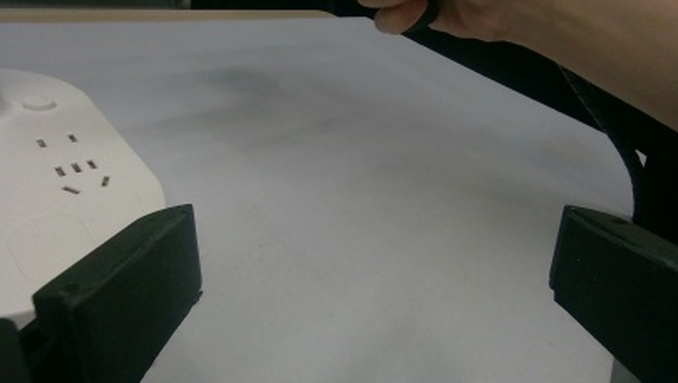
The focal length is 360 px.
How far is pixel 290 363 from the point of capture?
0.159 meters

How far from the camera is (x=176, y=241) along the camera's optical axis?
0.075m

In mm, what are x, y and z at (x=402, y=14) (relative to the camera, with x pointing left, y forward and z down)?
(-39, 222, -109)

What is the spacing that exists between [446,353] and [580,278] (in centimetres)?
12.3

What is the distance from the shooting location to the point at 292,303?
0.596 feet

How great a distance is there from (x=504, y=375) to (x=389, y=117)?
0.255m

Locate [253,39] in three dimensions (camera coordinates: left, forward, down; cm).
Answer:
(10.2, 43.6, -18.3)

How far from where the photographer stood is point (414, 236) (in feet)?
0.800

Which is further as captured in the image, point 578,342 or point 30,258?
point 578,342

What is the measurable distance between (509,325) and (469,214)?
0.093 metres

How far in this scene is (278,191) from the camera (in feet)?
0.796

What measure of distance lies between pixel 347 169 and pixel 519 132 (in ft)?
0.873

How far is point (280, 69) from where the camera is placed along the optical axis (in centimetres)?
39.1

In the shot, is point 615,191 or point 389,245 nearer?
point 389,245

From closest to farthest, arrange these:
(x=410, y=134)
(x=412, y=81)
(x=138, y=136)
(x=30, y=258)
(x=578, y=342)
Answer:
(x=30, y=258) < (x=578, y=342) < (x=138, y=136) < (x=410, y=134) < (x=412, y=81)

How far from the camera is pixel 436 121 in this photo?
39.6 centimetres

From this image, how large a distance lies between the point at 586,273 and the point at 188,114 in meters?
0.279

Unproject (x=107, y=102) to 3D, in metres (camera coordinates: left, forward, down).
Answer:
(0.171, 0.269, -0.066)

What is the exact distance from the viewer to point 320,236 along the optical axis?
222mm

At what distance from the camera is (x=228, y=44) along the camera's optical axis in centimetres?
40.5

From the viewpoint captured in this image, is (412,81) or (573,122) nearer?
(412,81)

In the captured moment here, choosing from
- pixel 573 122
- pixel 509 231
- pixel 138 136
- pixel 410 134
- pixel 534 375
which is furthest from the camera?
pixel 573 122

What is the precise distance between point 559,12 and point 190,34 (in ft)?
1.171
